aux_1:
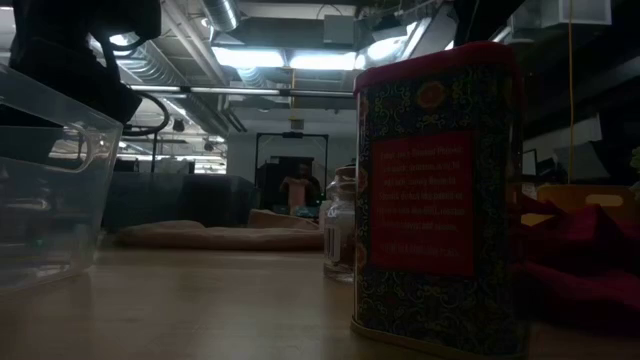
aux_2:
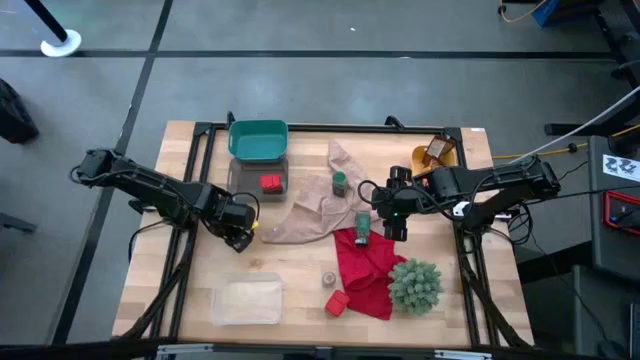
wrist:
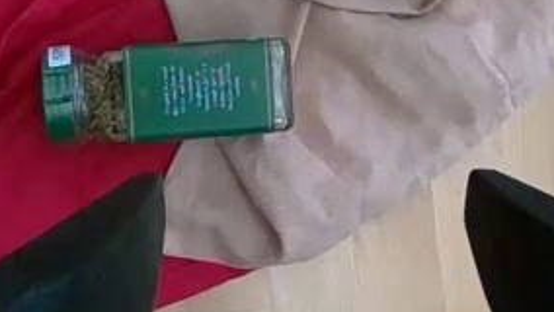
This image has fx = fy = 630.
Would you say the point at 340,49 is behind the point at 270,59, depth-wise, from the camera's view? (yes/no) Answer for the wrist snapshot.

yes

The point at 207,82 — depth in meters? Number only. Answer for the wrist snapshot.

0.277

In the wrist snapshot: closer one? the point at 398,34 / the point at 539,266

point at 539,266

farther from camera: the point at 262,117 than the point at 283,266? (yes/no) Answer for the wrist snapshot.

no

